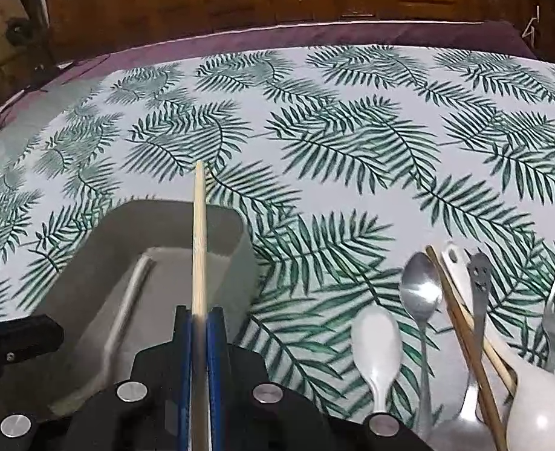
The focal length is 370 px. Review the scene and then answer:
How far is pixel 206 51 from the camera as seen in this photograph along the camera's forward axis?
1085 millimetres

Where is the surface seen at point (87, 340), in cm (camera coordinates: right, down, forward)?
(-14.0, 8.8, 24.5)

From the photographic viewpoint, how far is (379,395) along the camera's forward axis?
18.4 cm

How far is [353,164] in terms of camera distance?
0.344m

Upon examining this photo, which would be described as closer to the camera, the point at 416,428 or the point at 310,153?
the point at 416,428

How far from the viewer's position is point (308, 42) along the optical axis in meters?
0.965

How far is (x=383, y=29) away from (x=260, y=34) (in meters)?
0.397

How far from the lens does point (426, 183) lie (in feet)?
1.031

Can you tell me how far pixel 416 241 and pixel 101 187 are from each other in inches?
13.59

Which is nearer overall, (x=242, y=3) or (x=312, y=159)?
(x=312, y=159)

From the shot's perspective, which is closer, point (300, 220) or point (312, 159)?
point (300, 220)

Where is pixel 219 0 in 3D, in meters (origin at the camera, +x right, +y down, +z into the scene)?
(-0.178, -0.842, 1.201)

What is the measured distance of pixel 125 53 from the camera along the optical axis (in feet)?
4.432

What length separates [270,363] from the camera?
0.728ft

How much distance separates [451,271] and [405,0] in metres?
1.094

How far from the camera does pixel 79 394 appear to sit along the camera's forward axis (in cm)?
21.2

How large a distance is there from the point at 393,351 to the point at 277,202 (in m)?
0.172

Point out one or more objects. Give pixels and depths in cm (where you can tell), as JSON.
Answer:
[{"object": "desk", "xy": [382, 135], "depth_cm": 37.6}, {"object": "tray", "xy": [237, 243]}, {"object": "loose cutlery", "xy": [422, 298], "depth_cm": 23.1}]
